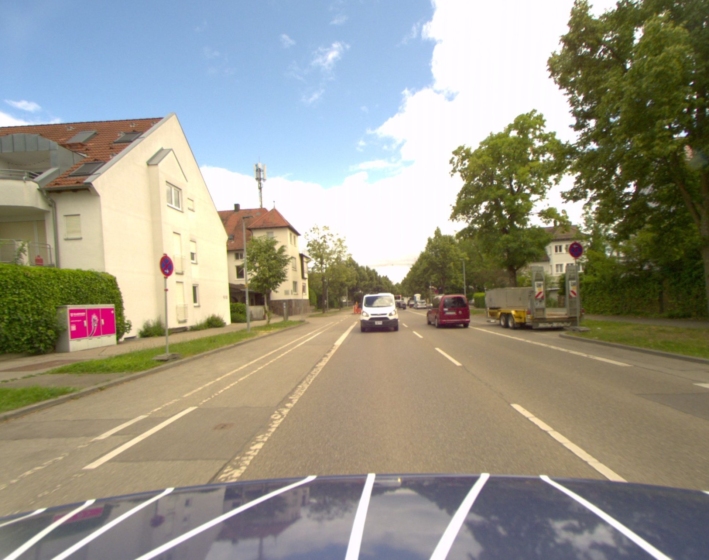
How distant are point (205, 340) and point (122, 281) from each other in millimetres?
4691

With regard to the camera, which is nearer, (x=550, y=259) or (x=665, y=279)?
(x=665, y=279)

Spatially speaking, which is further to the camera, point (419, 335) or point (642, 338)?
point (419, 335)

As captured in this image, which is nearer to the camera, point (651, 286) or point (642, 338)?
point (642, 338)

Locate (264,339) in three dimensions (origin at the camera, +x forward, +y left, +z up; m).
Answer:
(16.11, 4.22, -2.88)

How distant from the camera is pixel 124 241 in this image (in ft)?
52.6

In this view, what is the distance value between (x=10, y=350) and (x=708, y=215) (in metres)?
20.4

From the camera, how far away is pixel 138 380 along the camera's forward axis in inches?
303

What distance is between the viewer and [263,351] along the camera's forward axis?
12.0 meters

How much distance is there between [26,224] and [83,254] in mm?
3307

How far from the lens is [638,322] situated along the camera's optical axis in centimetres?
1463

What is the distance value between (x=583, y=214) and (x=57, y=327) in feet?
88.5

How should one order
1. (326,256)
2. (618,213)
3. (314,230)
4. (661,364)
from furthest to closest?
1. (314,230)
2. (326,256)
3. (618,213)
4. (661,364)

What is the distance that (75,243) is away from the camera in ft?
48.8

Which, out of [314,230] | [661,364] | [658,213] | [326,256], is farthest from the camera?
[314,230]

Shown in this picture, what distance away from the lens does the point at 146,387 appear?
7352 mm

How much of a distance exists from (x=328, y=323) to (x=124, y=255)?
46.9 ft

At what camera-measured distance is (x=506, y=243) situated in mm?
22863

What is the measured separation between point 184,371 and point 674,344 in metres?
13.6

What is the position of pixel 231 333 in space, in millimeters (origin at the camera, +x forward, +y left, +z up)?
(18258, 6502, -2924)

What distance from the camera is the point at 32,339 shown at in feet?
35.6

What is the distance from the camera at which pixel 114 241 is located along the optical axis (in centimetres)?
1540

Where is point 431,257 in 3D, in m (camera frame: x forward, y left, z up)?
(47.13, -11.02, 3.07)
